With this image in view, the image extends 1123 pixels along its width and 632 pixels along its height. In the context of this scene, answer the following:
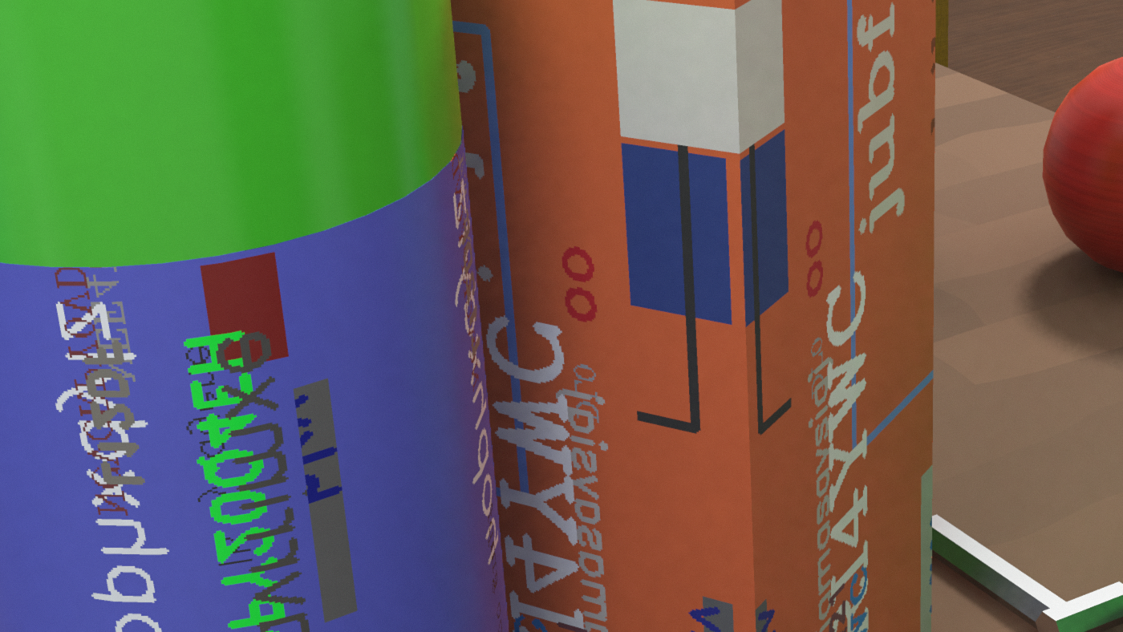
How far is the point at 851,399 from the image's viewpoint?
1.114ft

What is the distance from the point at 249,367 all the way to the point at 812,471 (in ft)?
0.359

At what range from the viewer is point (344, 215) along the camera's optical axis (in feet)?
0.840

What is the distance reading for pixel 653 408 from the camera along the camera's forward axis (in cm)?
31.7

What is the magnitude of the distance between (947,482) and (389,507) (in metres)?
0.243

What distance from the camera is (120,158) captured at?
243mm

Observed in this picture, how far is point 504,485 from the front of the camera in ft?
1.115

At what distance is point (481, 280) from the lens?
32.5 cm

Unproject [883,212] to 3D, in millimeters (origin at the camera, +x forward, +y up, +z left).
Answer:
(338, 17, -52)

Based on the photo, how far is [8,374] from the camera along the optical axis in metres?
0.259

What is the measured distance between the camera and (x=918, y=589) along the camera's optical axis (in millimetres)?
381

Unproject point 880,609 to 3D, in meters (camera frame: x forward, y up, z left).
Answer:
(0.367, -0.051, -0.056)

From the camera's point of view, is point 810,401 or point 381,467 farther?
point 810,401

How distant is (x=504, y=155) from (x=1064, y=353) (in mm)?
274

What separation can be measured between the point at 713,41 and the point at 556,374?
0.064m

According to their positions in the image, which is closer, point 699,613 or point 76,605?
point 76,605

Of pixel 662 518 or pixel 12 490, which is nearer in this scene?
pixel 12 490

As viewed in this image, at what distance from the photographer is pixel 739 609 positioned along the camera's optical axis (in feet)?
1.060

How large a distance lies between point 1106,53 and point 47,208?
2993 mm

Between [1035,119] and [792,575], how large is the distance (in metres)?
0.410

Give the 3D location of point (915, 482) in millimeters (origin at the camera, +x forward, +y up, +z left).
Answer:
(371, -29, -62)
